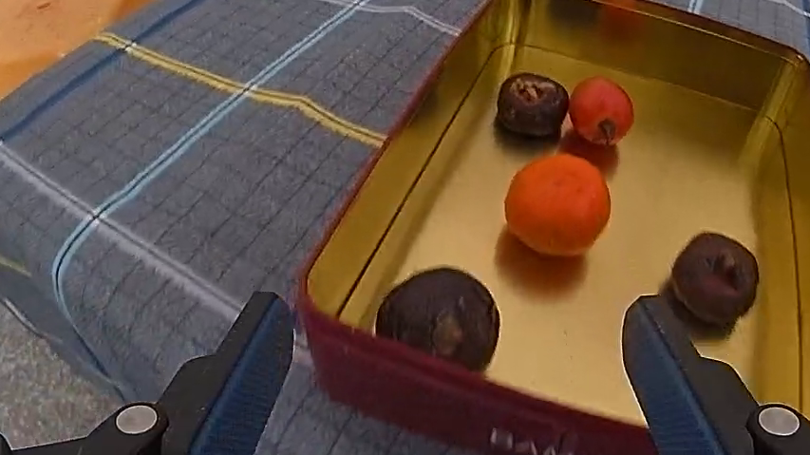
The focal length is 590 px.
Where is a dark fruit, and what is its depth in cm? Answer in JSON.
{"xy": [439, 312], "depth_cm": 17.4}
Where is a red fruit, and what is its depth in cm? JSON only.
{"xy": [602, 115], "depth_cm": 26.6}
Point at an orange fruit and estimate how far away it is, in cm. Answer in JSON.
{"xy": [559, 196], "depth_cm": 21.2}
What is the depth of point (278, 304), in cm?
10.3
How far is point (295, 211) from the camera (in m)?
0.24
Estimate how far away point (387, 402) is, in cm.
16.0
